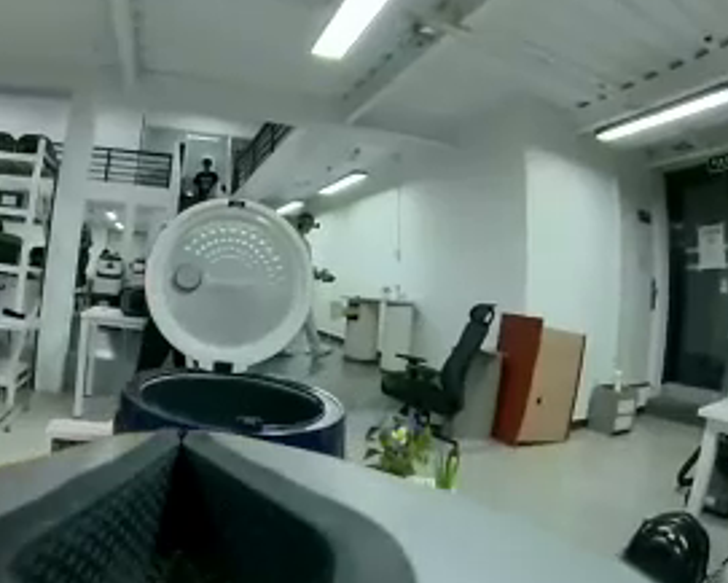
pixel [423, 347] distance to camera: 444.6 cm.
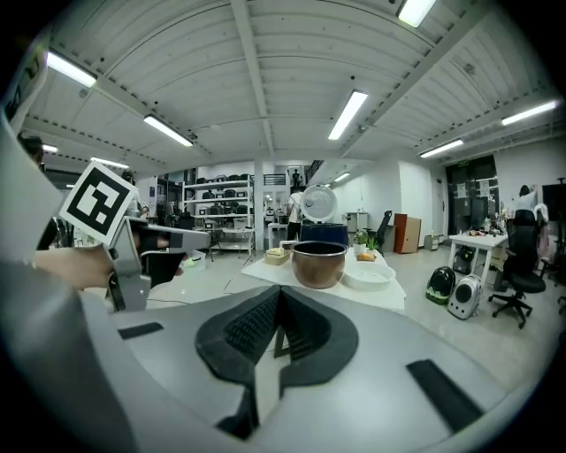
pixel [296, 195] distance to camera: 249.2 cm.
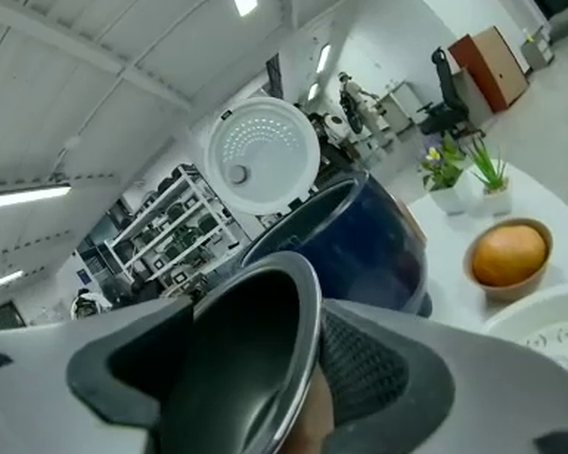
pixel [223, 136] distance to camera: 48.1 cm.
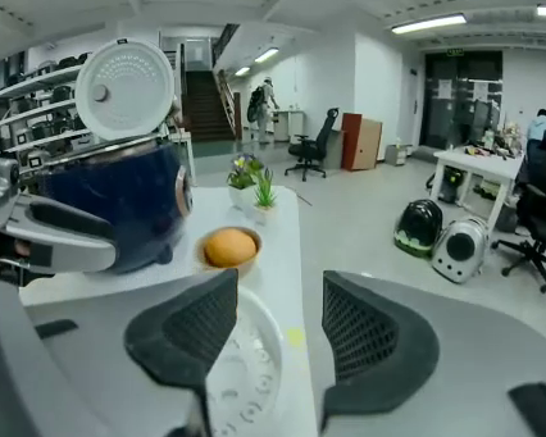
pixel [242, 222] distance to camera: 48.3 cm.
